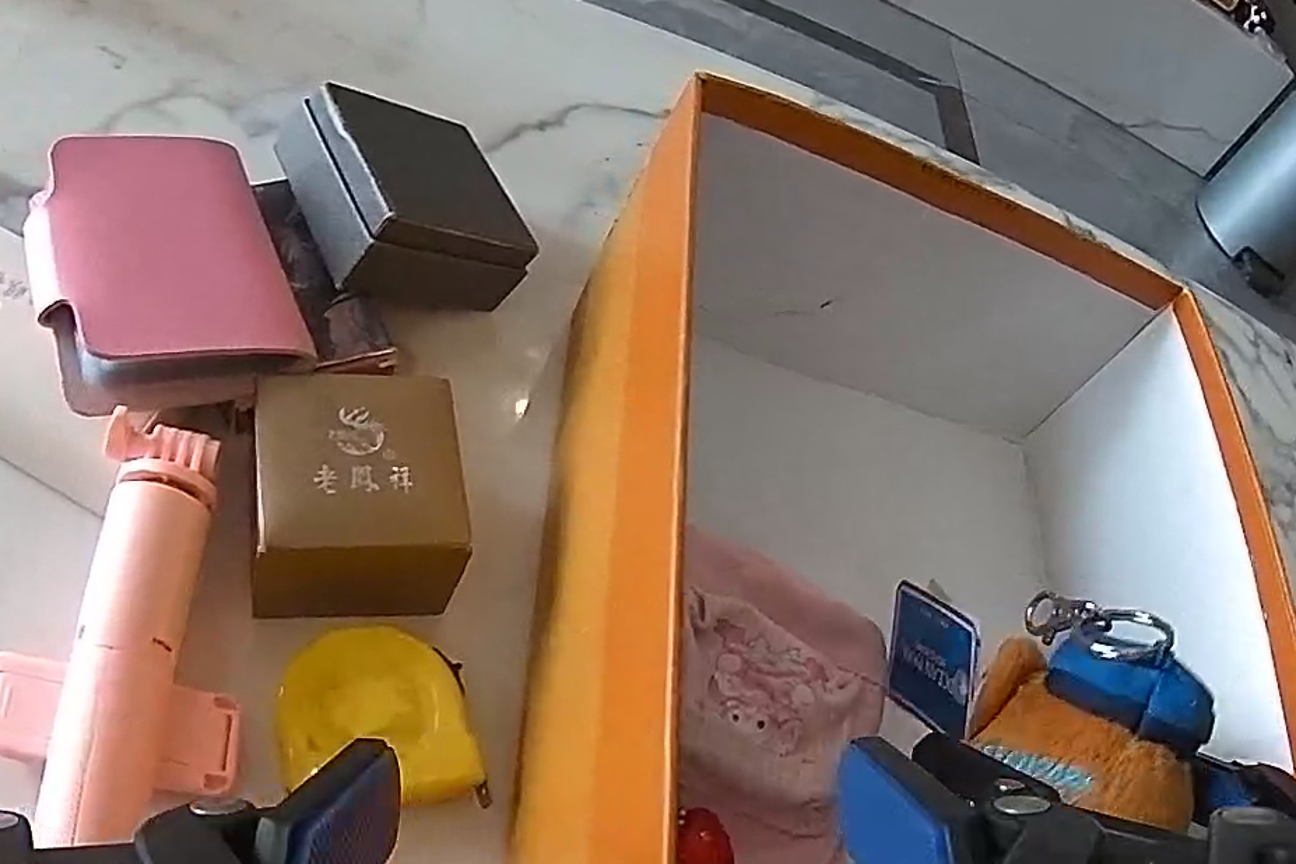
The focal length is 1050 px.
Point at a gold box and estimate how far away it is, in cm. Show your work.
Position in the image: (361, 494)
Edge pixels: (361, 375), (361, 617)
Size in pixels = 617 - 375 = 242 px
Real size ≈ 6.7 cm
Depth = focal length · real size / size in pixels = 1050 · 6.7 / 242 = 29.1 cm
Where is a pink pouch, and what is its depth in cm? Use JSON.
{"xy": [764, 668], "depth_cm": 28.2}
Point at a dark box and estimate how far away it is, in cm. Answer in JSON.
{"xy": [414, 193], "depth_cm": 31.5}
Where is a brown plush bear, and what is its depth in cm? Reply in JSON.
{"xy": [1085, 752], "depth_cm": 22.9}
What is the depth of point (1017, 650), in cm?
25.7
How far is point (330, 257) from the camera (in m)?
0.314
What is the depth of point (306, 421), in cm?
27.2
